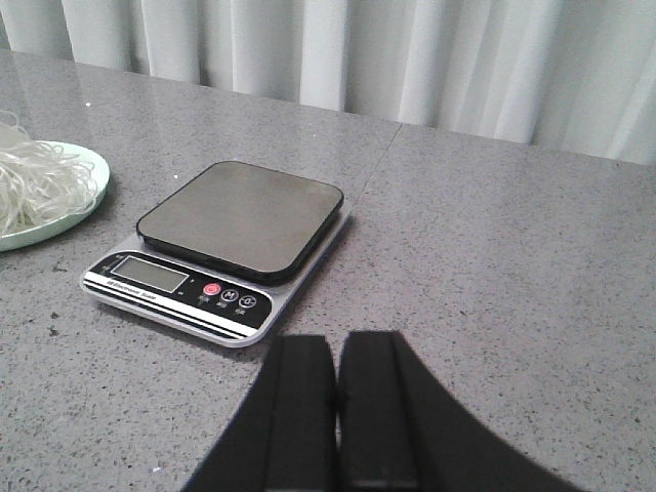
Camera distance of point (258,393)? Answer in millimeters. Return JSON.
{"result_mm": 86}

Camera distance of point (29,409)? Answer in millimeters. Return JSON.
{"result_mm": 310}

Camera distance of point (640,384)? Answer in millimeters. Return JSON.
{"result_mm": 352}

Camera distance of point (113,228)? Answer in millimeters. Return JSON.
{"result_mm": 467}

Camera distance of point (148,65)? Answer in millimeters. Return JSON.
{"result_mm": 834}

Camera distance of point (299,344)? Answer in millimeters. Return JSON.
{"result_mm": 103}

What distance is point (295,431) from the camera at? Answer in millimeters. Return JSON.
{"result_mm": 76}

